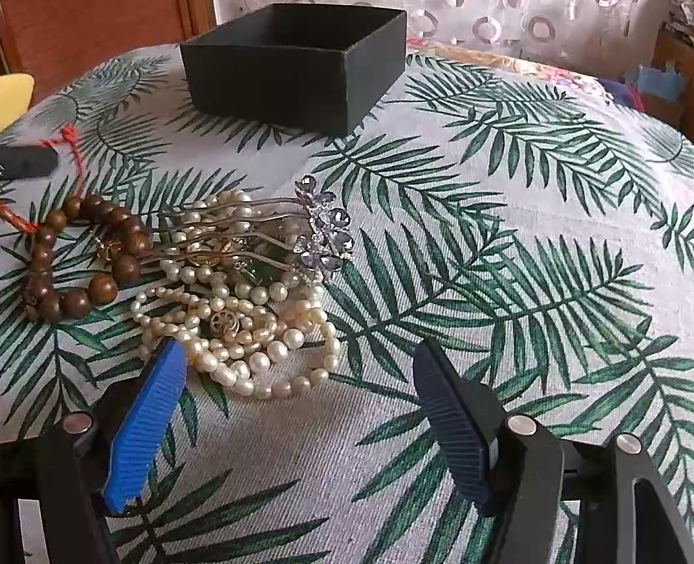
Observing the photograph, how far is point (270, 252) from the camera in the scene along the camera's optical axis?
0.530 feet

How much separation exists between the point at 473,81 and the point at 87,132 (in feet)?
1.08

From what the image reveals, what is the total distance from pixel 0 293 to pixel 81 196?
82mm

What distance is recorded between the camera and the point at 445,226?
0.18m

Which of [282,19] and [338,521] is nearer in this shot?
[338,521]

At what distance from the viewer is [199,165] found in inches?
8.63

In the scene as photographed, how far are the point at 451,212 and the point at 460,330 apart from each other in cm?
6.8

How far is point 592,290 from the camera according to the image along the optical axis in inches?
6.21

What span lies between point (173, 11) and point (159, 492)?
1.42 m

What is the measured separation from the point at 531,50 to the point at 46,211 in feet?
6.96

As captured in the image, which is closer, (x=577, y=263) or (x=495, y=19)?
(x=577, y=263)

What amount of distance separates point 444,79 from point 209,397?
0.979ft

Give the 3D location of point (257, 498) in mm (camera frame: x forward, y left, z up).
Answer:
(108, 25, -68)

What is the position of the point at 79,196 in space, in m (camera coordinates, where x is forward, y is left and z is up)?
(0.186, 0.151, 0.046)

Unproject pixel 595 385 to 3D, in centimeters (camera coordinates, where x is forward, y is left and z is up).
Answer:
(12.9, -9.7, -4.2)

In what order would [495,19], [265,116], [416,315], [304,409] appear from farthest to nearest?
1. [495,19]
2. [265,116]
3. [416,315]
4. [304,409]

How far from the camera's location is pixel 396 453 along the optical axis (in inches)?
4.68

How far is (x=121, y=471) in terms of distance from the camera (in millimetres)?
63

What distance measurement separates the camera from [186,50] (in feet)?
0.73

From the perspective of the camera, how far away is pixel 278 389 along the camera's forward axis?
0.13 metres

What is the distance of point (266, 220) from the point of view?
17.3cm

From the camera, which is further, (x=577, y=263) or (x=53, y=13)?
(x=53, y=13)

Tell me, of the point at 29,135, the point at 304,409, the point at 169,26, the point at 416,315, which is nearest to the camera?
the point at 304,409
